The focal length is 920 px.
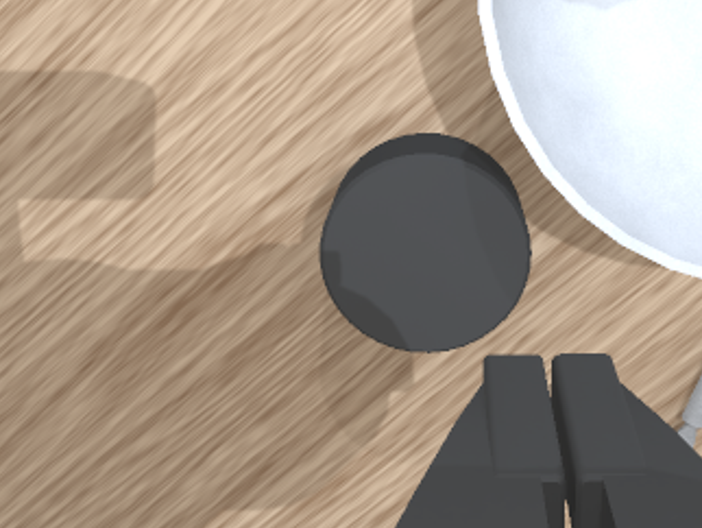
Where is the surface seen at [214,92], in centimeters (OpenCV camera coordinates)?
(-3.9, -5.0, 27.2)

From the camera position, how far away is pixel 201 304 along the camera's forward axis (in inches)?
11.67

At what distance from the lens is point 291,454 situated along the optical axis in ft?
1.03

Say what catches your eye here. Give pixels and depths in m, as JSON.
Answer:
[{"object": "cylinder", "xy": [426, 243], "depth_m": 0.253}]

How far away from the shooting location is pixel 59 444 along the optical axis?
319 mm

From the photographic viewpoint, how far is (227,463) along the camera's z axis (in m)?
0.32

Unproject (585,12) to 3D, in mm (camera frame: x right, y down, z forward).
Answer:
(64, -69, 243)

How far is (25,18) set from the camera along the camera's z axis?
270 millimetres

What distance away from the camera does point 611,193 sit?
232mm

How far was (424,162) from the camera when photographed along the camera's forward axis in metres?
0.24

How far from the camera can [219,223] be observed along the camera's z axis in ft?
0.94
